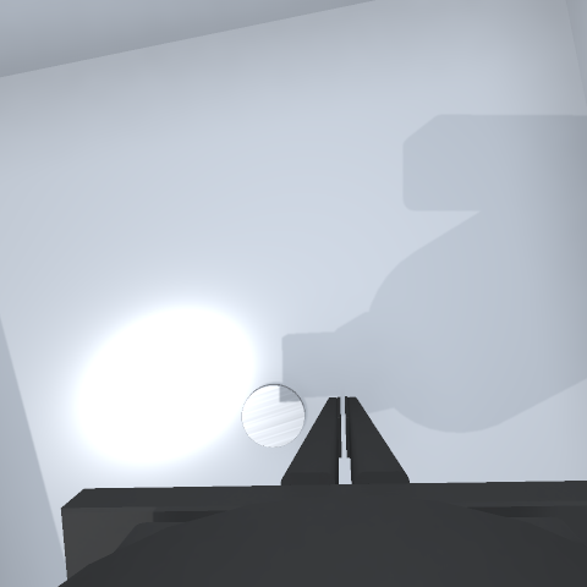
How much does the wrist need to advance for the fingertips to be even with the coin in millimetres?
About 5 mm
Q: how far are the fingertips from the bin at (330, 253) in millimetres?
About 60 mm
depth from camera for the point at (415, 40)
(in millimetres)
About 119 mm
How far past the fingertips, in the pointing direction, is the point at (426, 190) in millimetres?
About 13 mm
